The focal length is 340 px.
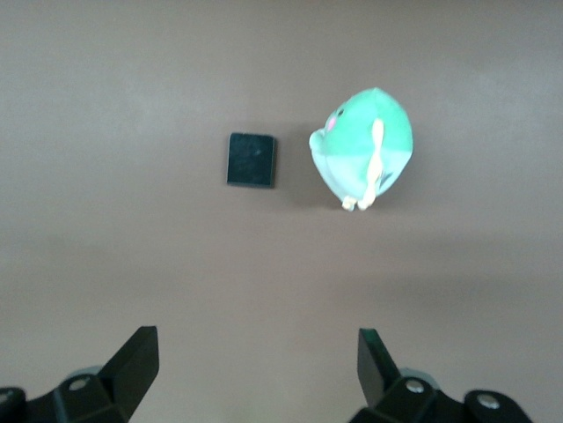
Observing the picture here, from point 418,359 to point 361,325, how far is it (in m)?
0.117

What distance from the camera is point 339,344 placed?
594mm

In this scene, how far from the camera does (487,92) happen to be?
525 mm

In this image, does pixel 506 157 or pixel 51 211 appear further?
pixel 51 211

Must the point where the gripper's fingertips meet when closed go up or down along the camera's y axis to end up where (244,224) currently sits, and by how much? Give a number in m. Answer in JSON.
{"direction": "up", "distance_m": 0.041}

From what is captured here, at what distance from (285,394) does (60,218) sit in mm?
504

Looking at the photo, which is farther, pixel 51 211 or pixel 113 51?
pixel 51 211

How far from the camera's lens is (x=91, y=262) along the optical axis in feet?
1.941

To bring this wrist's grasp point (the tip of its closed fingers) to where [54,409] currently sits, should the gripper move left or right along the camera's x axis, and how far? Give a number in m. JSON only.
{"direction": "left", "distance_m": 0.056}

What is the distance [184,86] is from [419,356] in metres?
0.603

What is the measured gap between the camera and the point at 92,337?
0.610 meters

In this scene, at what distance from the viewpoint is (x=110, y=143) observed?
0.562 meters

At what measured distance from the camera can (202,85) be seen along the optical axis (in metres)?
0.543

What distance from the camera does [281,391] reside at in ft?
2.007

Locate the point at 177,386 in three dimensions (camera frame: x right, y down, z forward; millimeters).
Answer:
(-195, 317, 617)

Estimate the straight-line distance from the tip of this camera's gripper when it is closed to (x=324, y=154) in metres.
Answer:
0.292

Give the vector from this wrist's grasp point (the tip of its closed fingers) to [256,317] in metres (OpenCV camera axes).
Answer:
(-0.037, 0.123, 0.429)

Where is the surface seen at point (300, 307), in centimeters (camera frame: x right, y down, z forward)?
(2.9, 16.2, 58.7)

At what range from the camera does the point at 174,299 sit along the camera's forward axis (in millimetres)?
594

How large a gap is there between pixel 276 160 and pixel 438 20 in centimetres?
32.6

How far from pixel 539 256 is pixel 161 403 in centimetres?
71.1

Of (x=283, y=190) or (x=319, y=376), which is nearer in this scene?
(x=283, y=190)

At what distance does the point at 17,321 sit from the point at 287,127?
0.596 metres

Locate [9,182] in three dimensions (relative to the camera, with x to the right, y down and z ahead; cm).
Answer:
(-47.1, -5.1, 57.8)

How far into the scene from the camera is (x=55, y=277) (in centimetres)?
59.8
